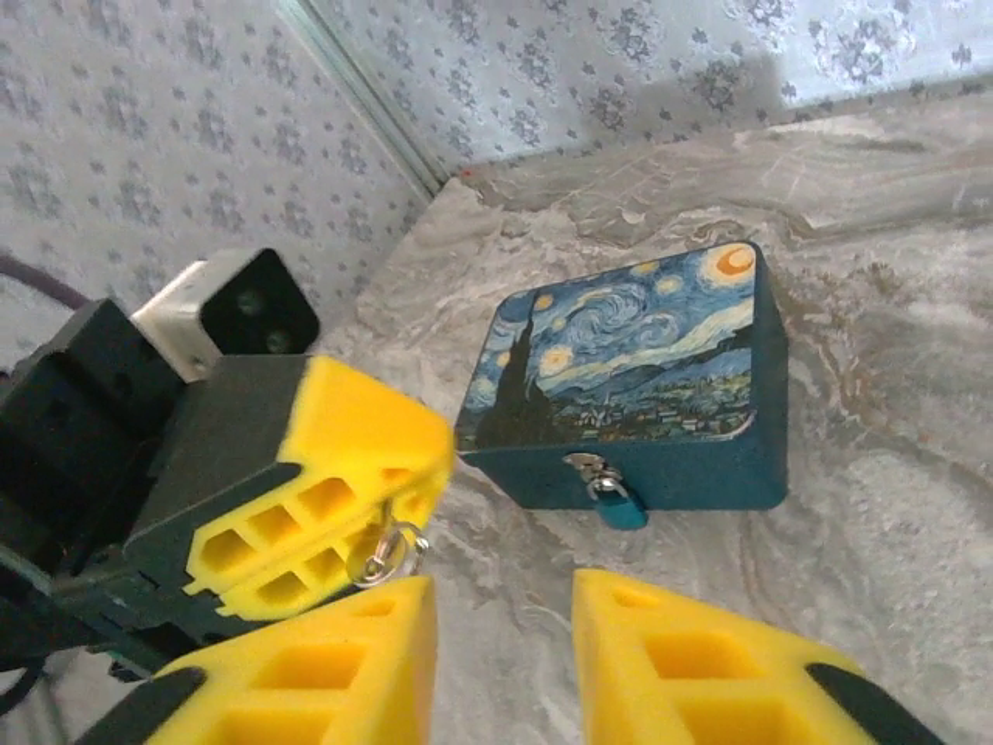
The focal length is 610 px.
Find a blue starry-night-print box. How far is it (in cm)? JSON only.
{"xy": [629, 373], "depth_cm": 31.7}
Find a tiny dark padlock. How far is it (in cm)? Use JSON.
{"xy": [616, 500], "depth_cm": 33.1}
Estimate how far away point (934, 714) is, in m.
0.228
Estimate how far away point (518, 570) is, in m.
0.369
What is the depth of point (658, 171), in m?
0.552
